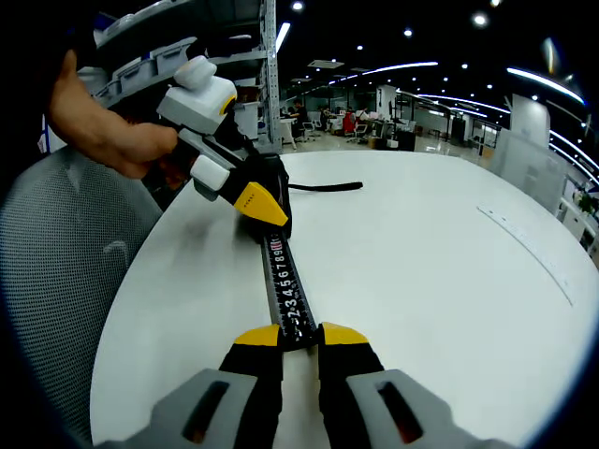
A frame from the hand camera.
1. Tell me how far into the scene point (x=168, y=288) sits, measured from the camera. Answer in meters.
0.156 m.
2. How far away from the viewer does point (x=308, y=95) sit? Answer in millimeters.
5185 mm.
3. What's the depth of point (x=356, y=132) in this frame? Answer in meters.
4.522 m.
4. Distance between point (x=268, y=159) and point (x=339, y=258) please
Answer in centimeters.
12.2 cm.
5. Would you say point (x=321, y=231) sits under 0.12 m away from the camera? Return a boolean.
False
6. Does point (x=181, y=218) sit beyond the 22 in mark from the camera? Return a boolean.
False
